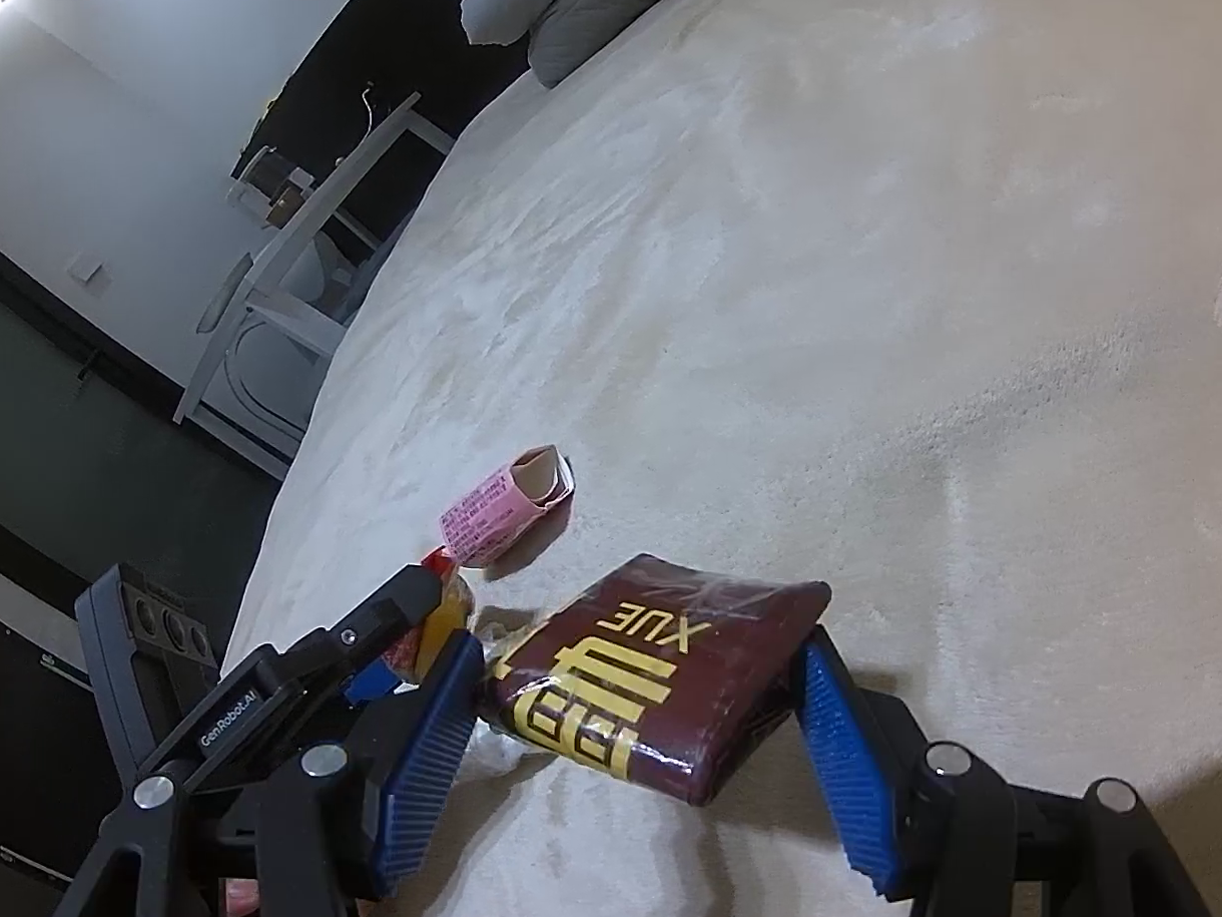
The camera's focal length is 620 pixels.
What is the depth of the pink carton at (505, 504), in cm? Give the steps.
True size ~ 2.7 cm
Edges: (486, 479), (527, 532)
Size in pixels = sqrt((527 - 486)**2 + (532 - 479)**2) = 67 px
Distance = focal length * true size / size in pixels = 620 * 2.7 / 67 = 25.0 cm
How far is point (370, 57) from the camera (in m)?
1.362
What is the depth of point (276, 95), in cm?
145.8
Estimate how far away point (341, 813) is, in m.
0.066
